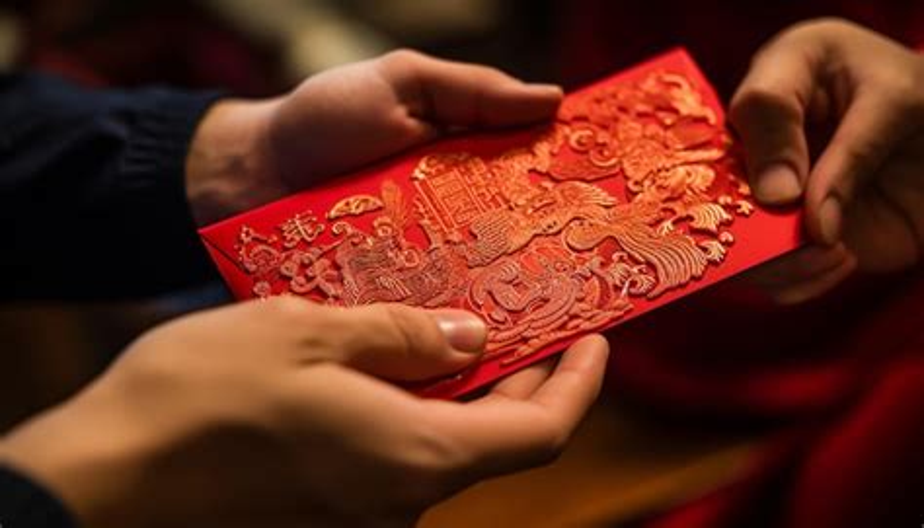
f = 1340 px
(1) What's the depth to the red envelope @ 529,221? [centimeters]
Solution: 41.6 centimeters or so.
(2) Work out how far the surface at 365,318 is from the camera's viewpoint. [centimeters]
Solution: 36.8 centimeters.
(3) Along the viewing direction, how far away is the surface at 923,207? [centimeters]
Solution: Approximately 45.1 centimeters.
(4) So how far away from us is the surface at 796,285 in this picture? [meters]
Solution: The camera is 0.458 meters from the surface at 796,285.
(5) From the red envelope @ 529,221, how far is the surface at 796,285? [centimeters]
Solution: Approximately 10.4 centimeters.
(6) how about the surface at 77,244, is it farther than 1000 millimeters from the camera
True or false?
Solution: False
